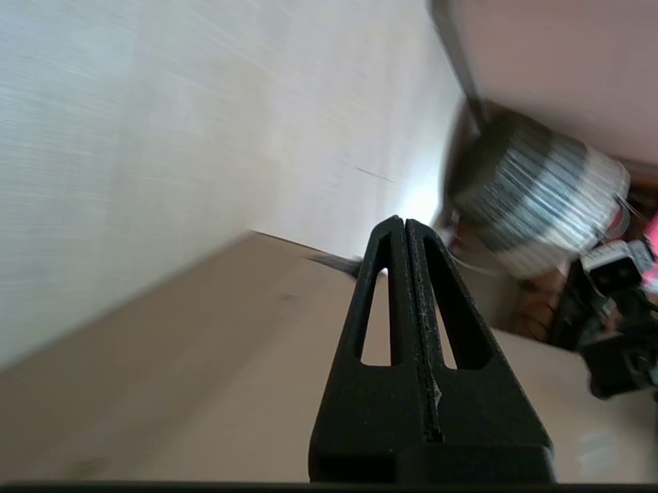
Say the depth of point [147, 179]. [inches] Looks like 12.6 inches.
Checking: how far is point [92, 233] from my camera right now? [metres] That's 0.293 metres.
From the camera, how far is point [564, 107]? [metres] The camera is 0.935 metres from point [564, 107].
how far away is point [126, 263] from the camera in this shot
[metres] About 0.323 metres.
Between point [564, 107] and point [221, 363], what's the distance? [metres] Around 0.957 metres, point to point.
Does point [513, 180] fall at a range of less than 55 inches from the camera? yes
